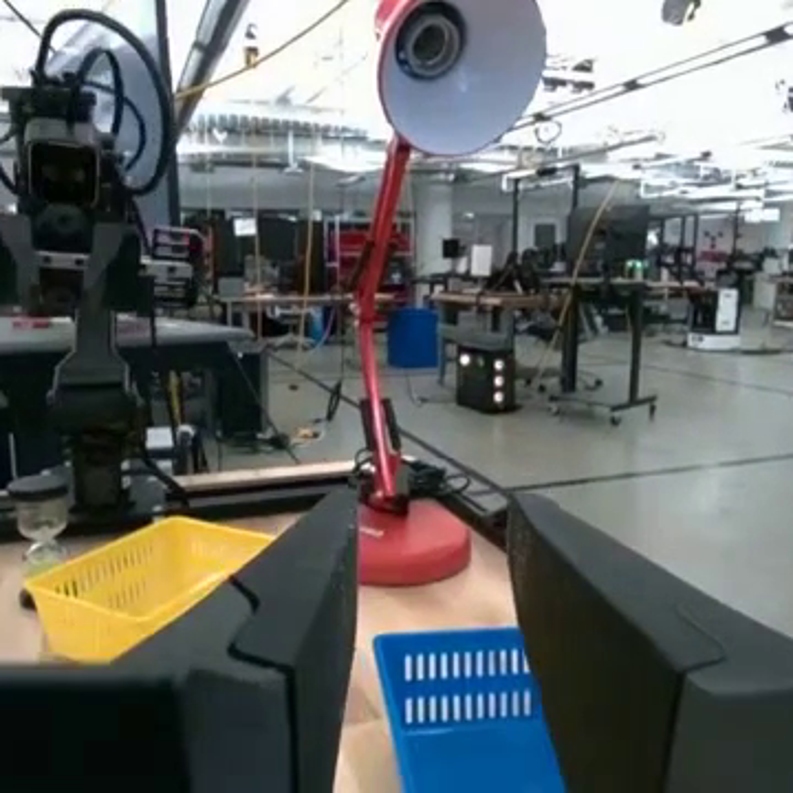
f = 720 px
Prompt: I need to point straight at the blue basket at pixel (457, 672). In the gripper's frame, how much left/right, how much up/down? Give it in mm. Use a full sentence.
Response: The in-plane displacement from the gripper axis to the blue basket at pixel (457, 672) amounts to 41 millimeters right and 237 millimeters down.

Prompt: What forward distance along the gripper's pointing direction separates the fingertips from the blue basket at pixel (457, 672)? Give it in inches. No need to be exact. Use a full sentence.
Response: Along the gripper's pointing direction, the blue basket at pixel (457, 672) lies ahead of the fingertips by 9 inches.

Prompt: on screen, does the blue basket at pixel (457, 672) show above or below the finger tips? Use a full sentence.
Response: In the shot, the blue basket at pixel (457, 672) is below the finger tips.

